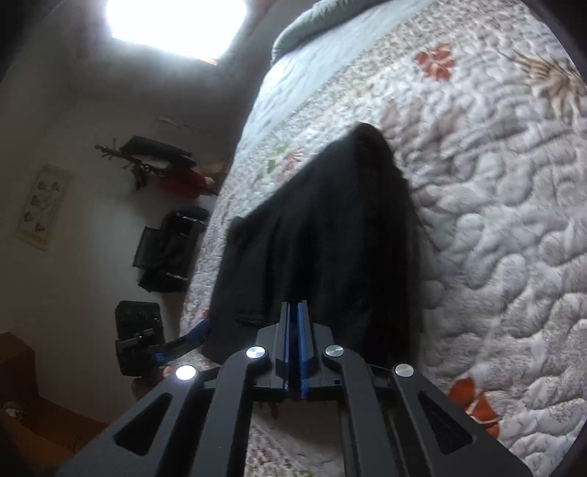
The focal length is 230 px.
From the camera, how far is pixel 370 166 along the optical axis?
118 millimetres

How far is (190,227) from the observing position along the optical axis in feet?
6.038

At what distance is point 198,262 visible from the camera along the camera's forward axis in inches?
30.79

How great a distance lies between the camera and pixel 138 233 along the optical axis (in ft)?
6.282

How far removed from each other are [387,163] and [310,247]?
7.5cm

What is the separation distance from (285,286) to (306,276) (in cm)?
1.8

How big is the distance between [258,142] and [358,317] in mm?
722

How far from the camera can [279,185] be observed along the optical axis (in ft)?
1.215

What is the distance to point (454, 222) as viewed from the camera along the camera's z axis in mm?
110

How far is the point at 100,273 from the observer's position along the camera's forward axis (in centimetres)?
162.9

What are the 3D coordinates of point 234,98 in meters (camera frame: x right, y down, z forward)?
(-0.616, -1.576, 1.900)

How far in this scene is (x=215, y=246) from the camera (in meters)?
0.608

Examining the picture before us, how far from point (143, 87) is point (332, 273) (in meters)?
2.850

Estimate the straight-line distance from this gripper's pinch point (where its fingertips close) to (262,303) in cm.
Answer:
5.6

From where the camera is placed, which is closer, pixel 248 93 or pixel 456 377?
pixel 456 377

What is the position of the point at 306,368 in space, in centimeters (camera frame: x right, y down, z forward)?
(0.5, 4.3, 7.3)

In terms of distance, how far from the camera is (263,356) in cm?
7.7

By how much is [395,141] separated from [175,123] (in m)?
2.875

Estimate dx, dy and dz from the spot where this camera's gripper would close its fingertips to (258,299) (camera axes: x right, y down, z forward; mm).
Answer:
(-31, 6, 58)

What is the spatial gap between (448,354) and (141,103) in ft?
10.043

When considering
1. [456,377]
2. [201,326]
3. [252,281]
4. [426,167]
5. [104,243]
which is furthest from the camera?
[104,243]

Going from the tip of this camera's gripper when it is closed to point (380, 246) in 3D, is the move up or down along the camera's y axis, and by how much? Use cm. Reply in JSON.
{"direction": "up", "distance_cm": 3.9}

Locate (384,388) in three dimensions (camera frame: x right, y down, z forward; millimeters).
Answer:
(32, 49, 64)

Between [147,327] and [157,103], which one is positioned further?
[157,103]

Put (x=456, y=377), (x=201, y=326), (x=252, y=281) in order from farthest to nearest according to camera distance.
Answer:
(x=201, y=326) > (x=252, y=281) > (x=456, y=377)

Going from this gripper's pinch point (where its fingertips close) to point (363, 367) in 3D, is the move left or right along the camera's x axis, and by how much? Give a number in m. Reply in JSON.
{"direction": "right", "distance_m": 0.023}

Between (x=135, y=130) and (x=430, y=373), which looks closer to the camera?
(x=430, y=373)
